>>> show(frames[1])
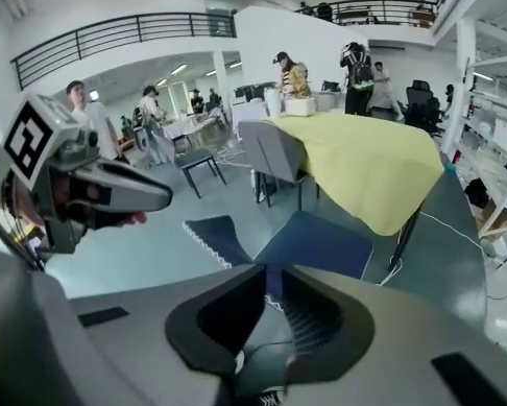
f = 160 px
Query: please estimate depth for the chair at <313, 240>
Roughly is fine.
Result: Roughly 634 millimetres.
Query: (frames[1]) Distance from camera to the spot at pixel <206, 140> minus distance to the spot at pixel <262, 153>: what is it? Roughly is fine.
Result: Roughly 2713 millimetres.
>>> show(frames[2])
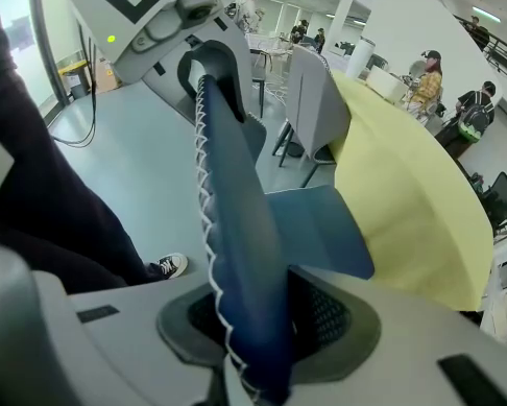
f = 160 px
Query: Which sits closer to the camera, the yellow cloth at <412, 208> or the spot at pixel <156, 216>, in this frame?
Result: The yellow cloth at <412, 208>.
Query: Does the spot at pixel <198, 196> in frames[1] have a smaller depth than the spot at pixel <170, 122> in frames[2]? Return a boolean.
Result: False
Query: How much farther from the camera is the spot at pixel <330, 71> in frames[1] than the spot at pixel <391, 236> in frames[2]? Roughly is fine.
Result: 2390 millimetres.
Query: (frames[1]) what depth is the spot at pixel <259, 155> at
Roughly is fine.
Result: Roughly 960 millimetres.
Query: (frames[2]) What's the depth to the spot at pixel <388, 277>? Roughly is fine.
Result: Roughly 350 millimetres.
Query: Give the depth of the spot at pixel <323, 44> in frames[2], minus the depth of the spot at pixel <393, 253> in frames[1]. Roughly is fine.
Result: 2188 millimetres.
